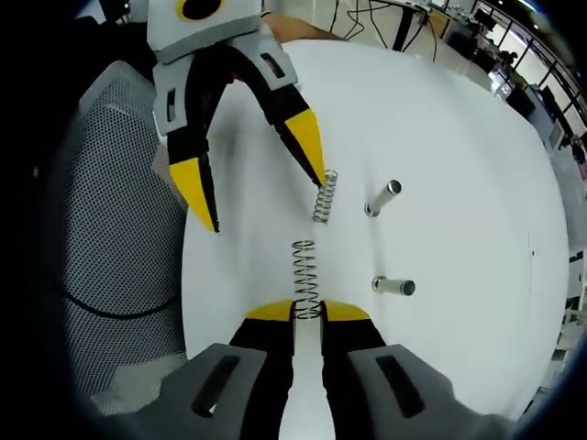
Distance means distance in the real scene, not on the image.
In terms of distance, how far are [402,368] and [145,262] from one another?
0.22 m

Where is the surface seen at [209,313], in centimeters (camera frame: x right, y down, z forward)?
(-9.2, 9.7, 16.6)

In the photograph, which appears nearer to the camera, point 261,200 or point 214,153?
point 261,200

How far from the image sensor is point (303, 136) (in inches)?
4.56

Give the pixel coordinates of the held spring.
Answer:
(304, 269)

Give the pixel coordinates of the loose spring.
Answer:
[323, 194]

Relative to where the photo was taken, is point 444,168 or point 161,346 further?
point 444,168

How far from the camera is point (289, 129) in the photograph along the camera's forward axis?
113mm

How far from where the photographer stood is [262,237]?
186 millimetres

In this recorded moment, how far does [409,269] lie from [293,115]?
176 mm

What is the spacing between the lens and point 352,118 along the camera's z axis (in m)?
0.23

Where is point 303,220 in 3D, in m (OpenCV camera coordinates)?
(0.003, 0.002, 0.189)

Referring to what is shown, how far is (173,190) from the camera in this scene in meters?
0.20

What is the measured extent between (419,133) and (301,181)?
0.619ft

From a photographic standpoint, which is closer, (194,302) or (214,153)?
(194,302)

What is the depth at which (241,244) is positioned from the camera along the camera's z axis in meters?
0.18

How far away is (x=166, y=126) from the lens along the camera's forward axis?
0.09 meters

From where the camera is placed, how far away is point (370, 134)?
218 millimetres

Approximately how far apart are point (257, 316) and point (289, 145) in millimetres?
106
